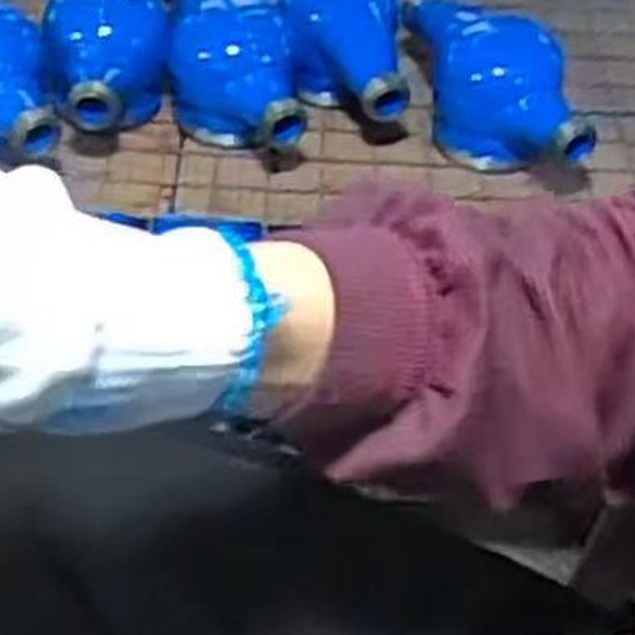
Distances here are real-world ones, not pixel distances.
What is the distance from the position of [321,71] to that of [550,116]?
0.529 ft

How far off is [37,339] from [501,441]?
14.7 cm

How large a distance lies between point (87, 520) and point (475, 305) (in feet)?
0.578

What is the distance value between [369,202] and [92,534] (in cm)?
16.8

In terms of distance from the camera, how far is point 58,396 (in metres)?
0.268

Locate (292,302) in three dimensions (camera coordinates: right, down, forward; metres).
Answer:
(-0.007, -0.004, 0.304)

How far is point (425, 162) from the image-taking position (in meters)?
0.816

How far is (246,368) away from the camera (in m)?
0.300

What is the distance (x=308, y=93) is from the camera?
2.705ft

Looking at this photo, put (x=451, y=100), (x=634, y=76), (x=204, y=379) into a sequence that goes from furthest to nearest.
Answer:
1. (x=634, y=76)
2. (x=451, y=100)
3. (x=204, y=379)

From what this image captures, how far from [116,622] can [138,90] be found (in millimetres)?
427

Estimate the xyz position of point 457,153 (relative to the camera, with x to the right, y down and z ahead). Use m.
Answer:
(0.095, -0.111, 0.785)

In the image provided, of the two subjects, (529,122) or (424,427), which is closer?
(424,427)

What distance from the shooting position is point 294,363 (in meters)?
0.318

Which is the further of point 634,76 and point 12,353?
point 634,76

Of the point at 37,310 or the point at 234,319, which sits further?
the point at 234,319

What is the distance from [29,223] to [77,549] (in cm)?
19.6

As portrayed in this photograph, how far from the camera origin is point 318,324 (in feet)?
1.028

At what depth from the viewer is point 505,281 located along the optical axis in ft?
1.124

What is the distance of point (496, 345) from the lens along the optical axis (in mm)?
337

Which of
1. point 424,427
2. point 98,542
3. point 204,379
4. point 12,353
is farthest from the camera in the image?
point 98,542

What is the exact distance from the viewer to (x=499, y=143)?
2.531ft

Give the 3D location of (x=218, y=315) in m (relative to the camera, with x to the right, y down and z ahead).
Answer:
(-0.025, -0.001, 0.293)
